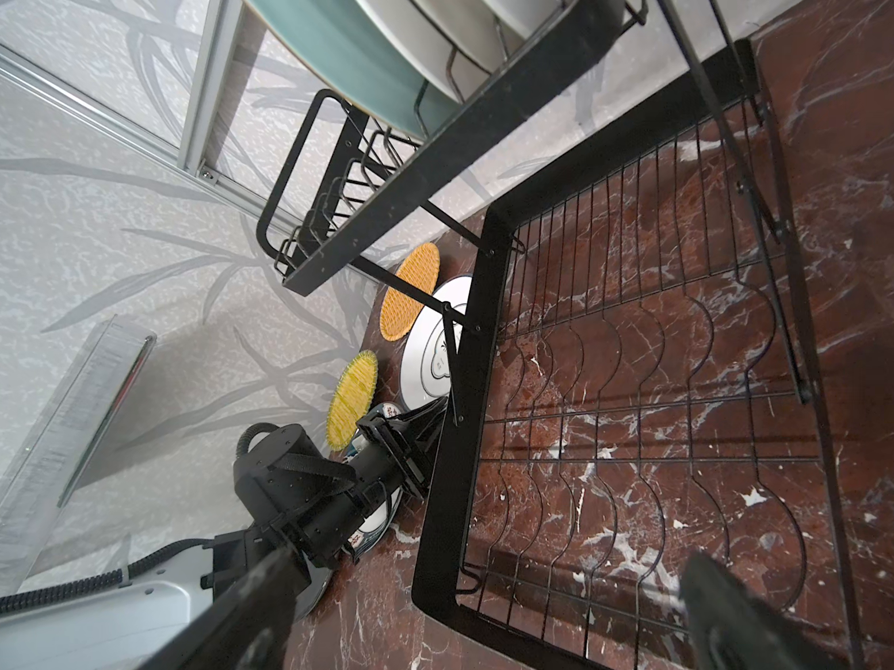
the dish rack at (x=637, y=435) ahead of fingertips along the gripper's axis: 0.19 m
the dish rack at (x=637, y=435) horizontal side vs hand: right
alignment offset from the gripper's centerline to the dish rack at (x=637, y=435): right by 0.12 m and down by 0.11 m
